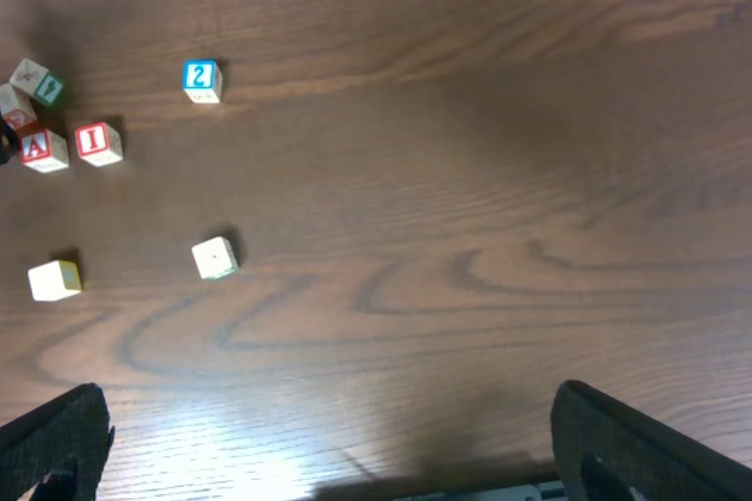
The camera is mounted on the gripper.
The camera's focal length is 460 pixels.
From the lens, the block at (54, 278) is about 42 centimetres away.
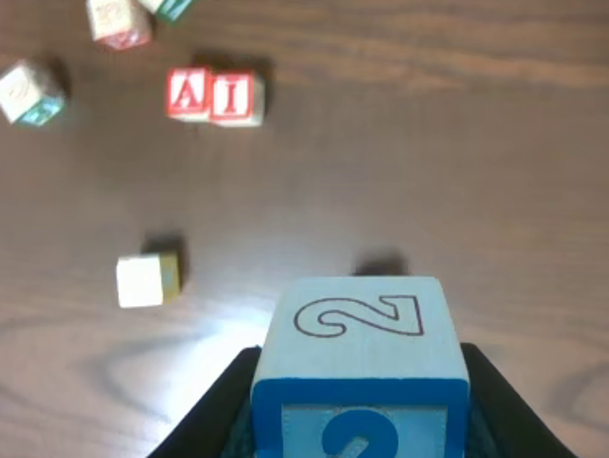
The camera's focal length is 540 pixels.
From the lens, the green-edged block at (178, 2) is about 38 centimetres away.
